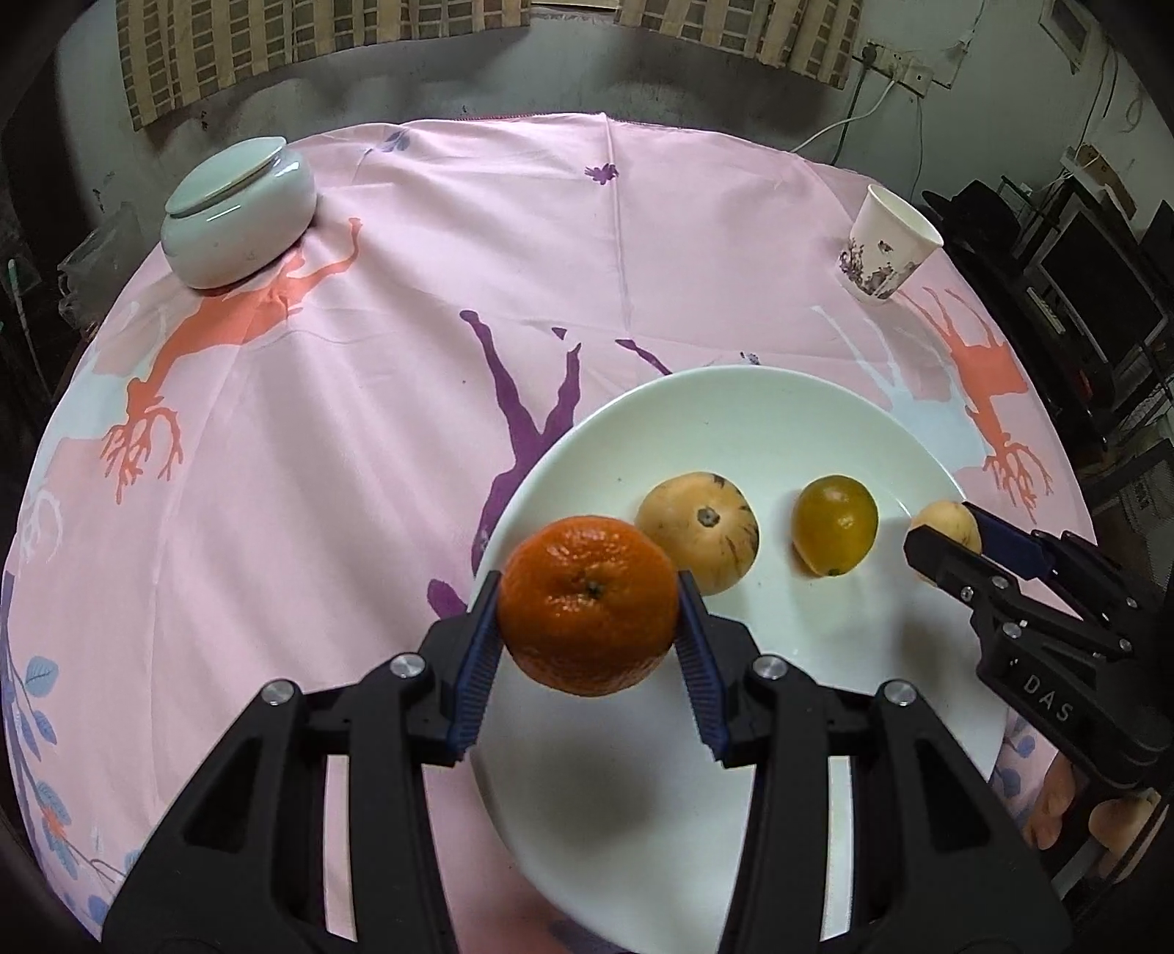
Were the paper cup exchanged with an item placed at the very middle of the picture, in which direction, right or left, would the item be carried?
right
To crop the paper cup out of this picture while leaving the tan fruit at 698,518 in, which edge, left or right, should the crop come from?
right
